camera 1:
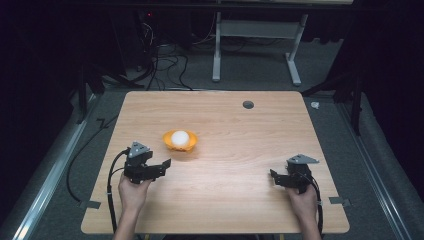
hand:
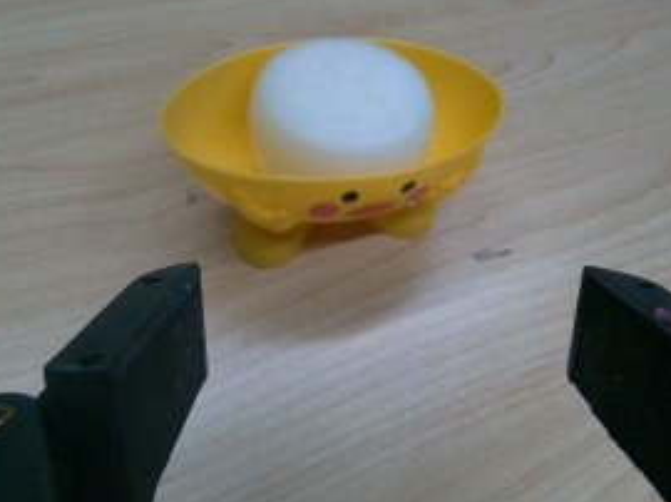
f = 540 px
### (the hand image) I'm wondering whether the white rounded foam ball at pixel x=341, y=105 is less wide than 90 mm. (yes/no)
yes

